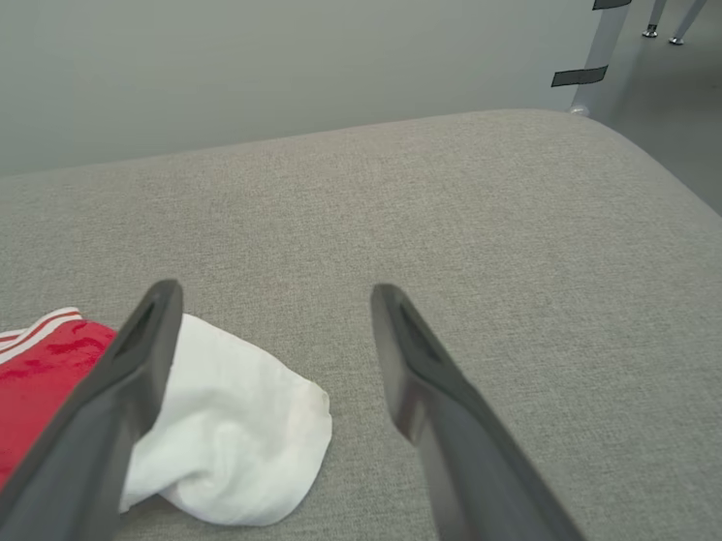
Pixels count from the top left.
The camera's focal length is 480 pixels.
Camera-to-point [423, 45] range? Tell me briefly. -> Depth: 59.2cm.
Point [464, 155] from point [85, 32], distance? Tell me briefly. -> Straight line: 45.0cm.
Is point [630, 245] farther from the camera than point [85, 32]? Answer yes or no. -> No.
Kindly provide the distance between point [423, 233] and point [54, 252]. Tell me briefly. -> Roughly 25.6cm.
Estimate depth: point [423, 233]. Tell me briefly. -> About 32.8cm from the camera.
From the camera, how far is point [464, 155]? Tell me briefly. -> Roughly 40.3cm.
